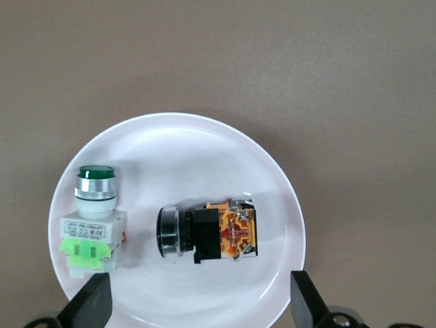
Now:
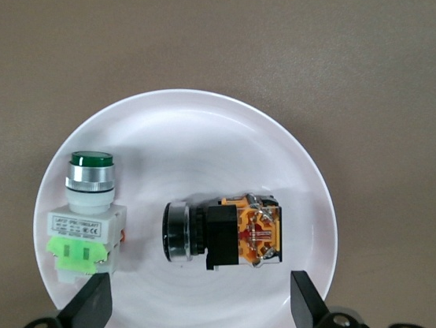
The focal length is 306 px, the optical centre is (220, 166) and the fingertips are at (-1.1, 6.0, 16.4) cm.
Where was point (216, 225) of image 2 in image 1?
[201, 226]
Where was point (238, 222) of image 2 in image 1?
[219, 223]
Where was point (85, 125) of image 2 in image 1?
[90, 144]
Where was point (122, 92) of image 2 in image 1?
[121, 115]
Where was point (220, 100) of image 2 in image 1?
[203, 121]
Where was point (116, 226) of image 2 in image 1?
[118, 228]
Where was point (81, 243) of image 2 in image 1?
[89, 243]
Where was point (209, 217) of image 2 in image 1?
[196, 219]
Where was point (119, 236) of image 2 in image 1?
[120, 237]
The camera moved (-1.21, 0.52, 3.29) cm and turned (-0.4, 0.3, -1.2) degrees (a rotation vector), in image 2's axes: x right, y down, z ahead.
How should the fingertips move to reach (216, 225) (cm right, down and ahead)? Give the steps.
In image 1: (201, 226)
Lens distortion: small
Without the rotation = (201, 226) rotated by (0.4, -0.3, 1.2) degrees = (198, 223)
Shift in x = 198 - 216 = -18 px
Pixels from centre = 198 - 220 = -22 px
Depth = (focal length × move right - pixels from centre × move ahead) / shift = (306 × (-1.21) - (-22) × 3.29) / (-18) = (-370.26 - (-72.38)) / (-18) = -297.88 / (-18) = 16.5 cm
Right of the camera = (x - centre x) × depth / focal length = (216 - 220) × 16.5 / 306 = -0.2 cm
Down from the camera = (y - centre y) × depth / focal length = (225 - 166) × 16.5 / 306 = 3.2 cm
Offset = (right, down, depth) - fingertips = (-0.2, 3.2, 16.5) - (-1.1, 6.0, 16.4) = (0.9, -2.8, 0.1) cm
Between the fingers? no
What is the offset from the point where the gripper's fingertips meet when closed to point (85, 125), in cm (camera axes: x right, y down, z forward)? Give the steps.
In image 1: (90, 144)
Lens distortion: small
Without the rotation = (90, 144) rotated by (0.4, -0.3, 1.2) degrees = (89, 139)
Shift in y = 139 - 125 = 14 px
Pixels from centre = 139 - 166 = -27 px
Depth = (focal length × move down - pixels from centre × move ahead) / shift = (306 × 0.52 - (-27) × 3.29) / 14 = (159.12 - (-88.83)) / 14 = 247.95 / 14 = 17.7 cm
Right of the camera = (x - centre x) × depth / focal length = (85 - 220) × 17.7 / 306 = -7.8 cm
Down from the camera = (y - centre y) × depth / focal length = (125 - 166) × 17.7 / 306 = -2.4 cm
Offset = (right, down, depth) - fingertips = (-7.8, -2.4, 17.7) - (-1.1, 6.0, 16.4) = (-6.7, -8.4, 1.3) cm
Between the fingers? no
